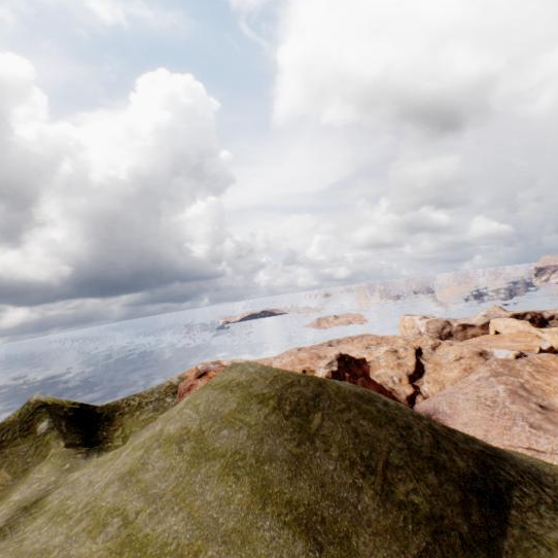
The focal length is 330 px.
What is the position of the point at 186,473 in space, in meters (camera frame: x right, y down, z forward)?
(-3.30, 6.98, 11.89)

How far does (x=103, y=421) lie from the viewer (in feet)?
94.8

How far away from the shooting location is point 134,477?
41.8 feet

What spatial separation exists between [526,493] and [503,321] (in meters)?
72.4

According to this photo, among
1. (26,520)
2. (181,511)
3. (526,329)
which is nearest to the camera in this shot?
(181,511)

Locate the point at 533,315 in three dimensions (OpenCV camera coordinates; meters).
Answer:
(60.98, 9.02, 80.39)

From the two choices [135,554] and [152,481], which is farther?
[152,481]

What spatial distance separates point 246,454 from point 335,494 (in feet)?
10.5

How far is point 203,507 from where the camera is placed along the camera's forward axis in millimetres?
10463

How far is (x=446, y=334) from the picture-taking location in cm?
8003

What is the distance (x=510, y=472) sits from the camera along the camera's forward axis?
15559 millimetres

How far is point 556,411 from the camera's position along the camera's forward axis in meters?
30.7

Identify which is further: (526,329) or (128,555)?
(526,329)

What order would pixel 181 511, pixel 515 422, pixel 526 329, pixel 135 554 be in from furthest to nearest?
pixel 526 329, pixel 515 422, pixel 181 511, pixel 135 554

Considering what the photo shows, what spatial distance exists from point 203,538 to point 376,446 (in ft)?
22.9

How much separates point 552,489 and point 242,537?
50.0 ft

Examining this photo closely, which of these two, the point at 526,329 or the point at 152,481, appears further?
the point at 526,329

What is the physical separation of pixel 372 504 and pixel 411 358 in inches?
1860

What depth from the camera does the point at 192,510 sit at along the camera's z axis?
34.2 feet

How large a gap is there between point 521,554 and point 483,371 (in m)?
35.5

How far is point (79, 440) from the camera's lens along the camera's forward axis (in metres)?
25.2

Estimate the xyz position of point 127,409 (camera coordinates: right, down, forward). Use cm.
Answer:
(-1446, 1249, 3135)

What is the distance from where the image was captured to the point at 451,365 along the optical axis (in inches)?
1956
